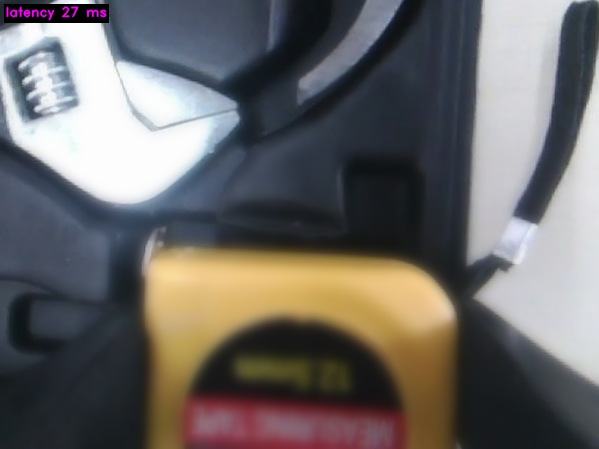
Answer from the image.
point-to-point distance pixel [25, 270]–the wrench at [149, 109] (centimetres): 5
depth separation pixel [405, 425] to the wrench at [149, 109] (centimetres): 6
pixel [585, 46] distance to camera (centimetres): 15
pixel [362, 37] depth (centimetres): 13
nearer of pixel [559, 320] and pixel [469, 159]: pixel [469, 159]
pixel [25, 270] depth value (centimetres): 13
